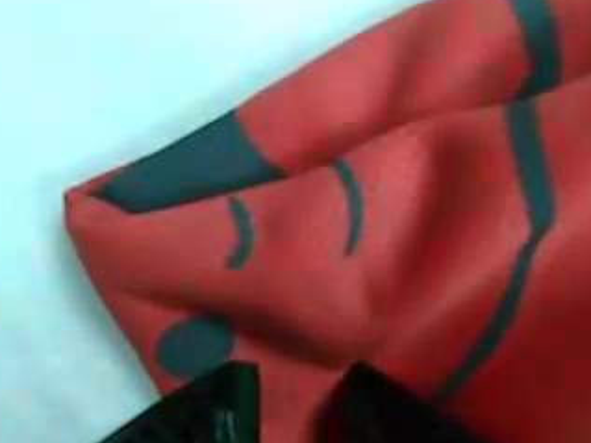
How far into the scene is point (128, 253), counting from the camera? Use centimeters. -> 11.5 cm.
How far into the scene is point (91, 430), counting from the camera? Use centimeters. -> 12.3 cm.
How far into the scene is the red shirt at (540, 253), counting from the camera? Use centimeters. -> 11.4 cm.
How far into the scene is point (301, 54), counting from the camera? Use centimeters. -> 11.5 cm.
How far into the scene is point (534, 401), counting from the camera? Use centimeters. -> 11.8 cm.
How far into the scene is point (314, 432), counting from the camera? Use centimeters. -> 12.4 cm.
